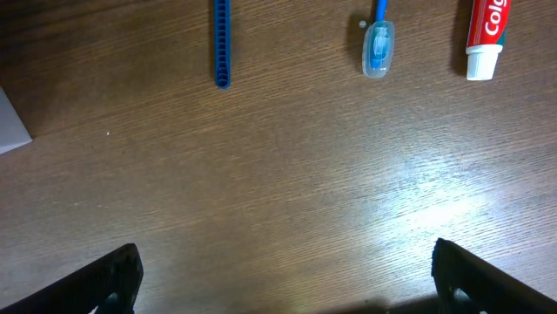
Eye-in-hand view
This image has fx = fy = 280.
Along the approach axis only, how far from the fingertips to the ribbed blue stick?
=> approximately 6.1 in
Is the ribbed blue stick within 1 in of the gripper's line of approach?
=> no
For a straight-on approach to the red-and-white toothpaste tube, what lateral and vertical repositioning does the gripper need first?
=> right 5.9 in / up 2.6 in
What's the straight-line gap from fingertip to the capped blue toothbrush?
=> approximately 6.7 in
